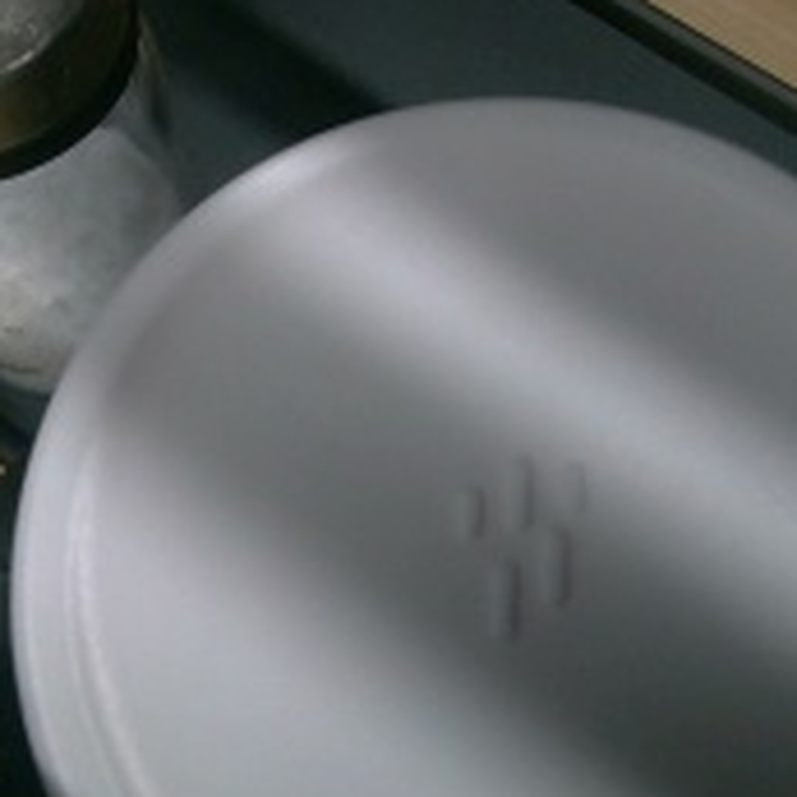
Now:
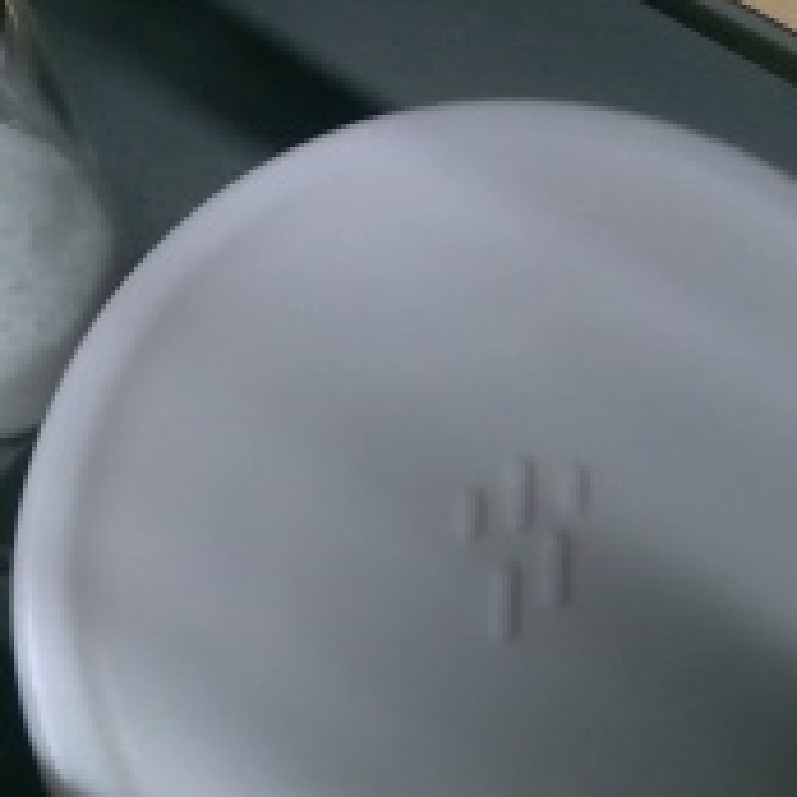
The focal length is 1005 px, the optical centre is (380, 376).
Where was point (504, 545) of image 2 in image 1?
moved
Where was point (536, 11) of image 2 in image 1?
[552, 49]
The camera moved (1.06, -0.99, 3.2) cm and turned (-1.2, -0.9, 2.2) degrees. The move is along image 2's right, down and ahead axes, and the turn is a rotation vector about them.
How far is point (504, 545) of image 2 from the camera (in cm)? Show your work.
In image 1: it moved, so can't triangulate
Depth ≈ 7.1 cm
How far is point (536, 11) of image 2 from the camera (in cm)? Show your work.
In image 1: (552, 49)
Lens distortion: small
With the camera's turn undone = (552, 49) rotated by (1.2, 0.9, -2.2) degrees = (556, 18)
Parallax in x = 556 - 536 = 20 px
Pixels from centre = 556 - 380 = 176 px
Depth = (focal length · move right - pixels from centre · move ahead) / parallax = (1005 · 1.06 - 176 · 3.2) / 20 = (1065.3 - 563.2) / 20 = 502.1 / 20 = 25.1 cm
